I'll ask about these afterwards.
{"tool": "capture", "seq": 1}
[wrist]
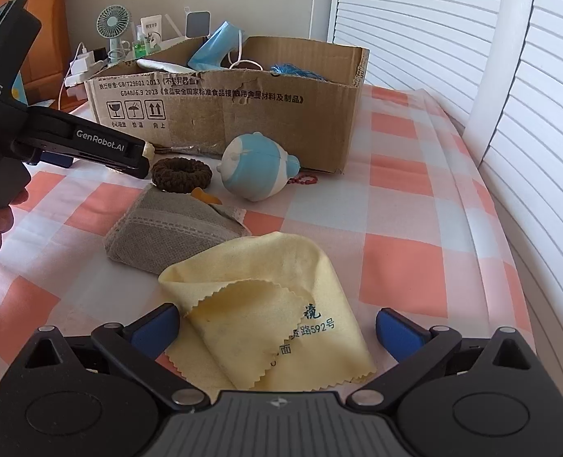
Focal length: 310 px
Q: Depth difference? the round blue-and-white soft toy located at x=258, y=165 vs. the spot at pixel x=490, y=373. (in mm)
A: approx. 128 mm
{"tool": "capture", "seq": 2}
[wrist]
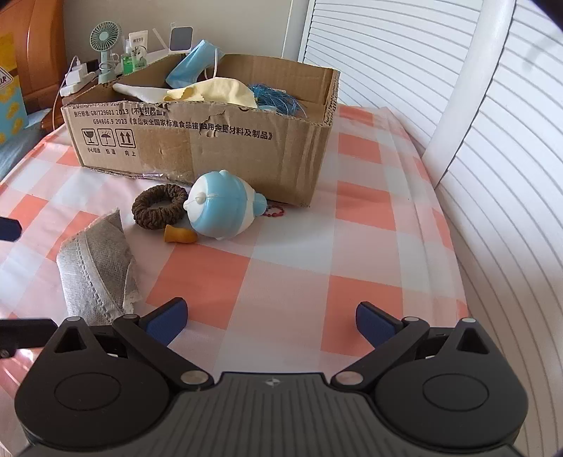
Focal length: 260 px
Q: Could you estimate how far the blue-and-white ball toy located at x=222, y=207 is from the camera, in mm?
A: approx. 155 mm
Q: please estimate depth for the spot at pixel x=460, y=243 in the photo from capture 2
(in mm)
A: approx. 286 mm
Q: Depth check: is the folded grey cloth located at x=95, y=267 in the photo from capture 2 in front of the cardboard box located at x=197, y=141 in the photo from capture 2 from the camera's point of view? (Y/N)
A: Y
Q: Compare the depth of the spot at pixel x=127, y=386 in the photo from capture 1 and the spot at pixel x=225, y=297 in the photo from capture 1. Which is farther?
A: the spot at pixel x=225, y=297 in the photo from capture 1
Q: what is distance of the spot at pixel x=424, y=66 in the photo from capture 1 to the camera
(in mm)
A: approx. 456 mm
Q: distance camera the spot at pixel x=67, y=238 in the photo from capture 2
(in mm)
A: approx. 166 mm
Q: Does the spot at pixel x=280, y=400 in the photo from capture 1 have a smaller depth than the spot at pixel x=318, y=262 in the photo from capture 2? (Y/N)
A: Y
